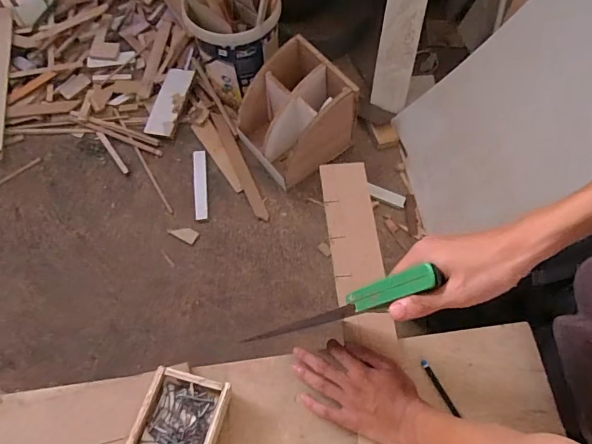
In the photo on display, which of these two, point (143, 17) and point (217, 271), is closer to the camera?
point (217, 271)

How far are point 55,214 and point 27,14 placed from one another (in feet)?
2.786

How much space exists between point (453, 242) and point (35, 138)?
64.03 inches

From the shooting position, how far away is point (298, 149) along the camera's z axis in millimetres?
1409

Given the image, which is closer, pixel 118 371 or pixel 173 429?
pixel 173 429

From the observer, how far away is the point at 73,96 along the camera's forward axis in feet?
5.332

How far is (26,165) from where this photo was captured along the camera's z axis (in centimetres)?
151.9

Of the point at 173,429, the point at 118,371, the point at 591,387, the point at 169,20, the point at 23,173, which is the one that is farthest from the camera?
the point at 169,20

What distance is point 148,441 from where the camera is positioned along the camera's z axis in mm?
506

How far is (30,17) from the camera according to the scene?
66.24 inches

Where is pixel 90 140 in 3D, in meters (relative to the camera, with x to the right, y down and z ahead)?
(-0.740, -0.296, 1.538)

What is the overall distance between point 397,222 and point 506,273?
3.685 feet

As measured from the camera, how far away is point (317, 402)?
0.534m

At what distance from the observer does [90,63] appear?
1.648 m

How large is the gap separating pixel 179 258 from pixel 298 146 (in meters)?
0.547

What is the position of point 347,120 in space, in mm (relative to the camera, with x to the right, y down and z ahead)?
(172, -333, 1371)

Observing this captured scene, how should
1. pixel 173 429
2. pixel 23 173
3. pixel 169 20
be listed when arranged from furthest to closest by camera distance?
1. pixel 169 20
2. pixel 23 173
3. pixel 173 429

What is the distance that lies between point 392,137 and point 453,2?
67.1 cm

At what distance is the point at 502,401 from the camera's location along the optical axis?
54.1 cm

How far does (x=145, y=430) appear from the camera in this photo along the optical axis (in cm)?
51.0

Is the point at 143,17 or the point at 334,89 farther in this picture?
the point at 143,17

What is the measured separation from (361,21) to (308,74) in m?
0.727

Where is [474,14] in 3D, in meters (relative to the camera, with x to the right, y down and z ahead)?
(0.731, -0.848, 1.680)
